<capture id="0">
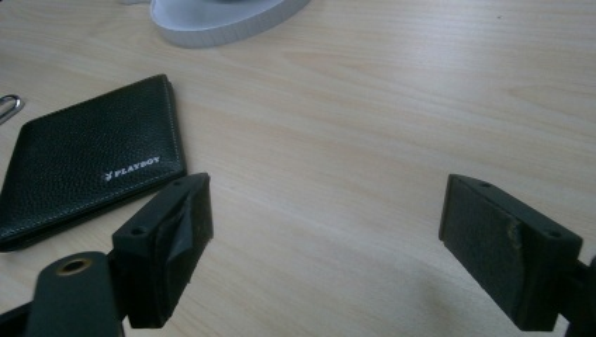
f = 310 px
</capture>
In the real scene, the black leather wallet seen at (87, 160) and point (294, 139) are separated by 13 centimetres, point to point.
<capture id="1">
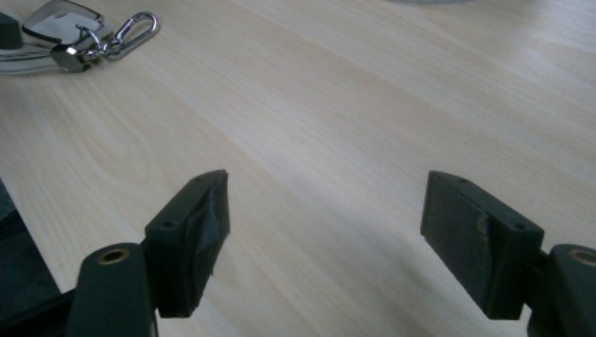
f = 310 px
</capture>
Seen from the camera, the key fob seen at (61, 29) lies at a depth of 22 centimetres.
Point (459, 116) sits 15 centimetres from the camera.
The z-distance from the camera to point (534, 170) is 13 centimetres.
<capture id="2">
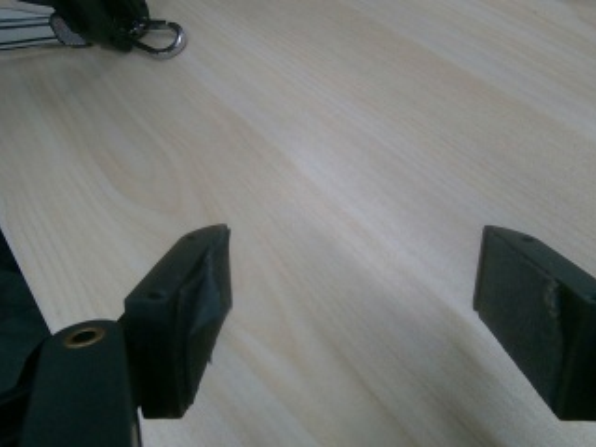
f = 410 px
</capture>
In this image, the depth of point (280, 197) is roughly 16 centimetres.
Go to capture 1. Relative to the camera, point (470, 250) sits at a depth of 8 centimetres.
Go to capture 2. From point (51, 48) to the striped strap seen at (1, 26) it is 3 centimetres.
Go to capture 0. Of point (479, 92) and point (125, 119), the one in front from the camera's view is point (479, 92).
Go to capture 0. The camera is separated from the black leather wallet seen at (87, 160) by 19 centimetres.
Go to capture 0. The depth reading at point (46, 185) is 18 centimetres.
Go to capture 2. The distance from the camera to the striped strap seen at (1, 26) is 23 centimetres.
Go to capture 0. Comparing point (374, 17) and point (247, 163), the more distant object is point (374, 17).
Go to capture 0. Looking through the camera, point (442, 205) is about 14 centimetres away.
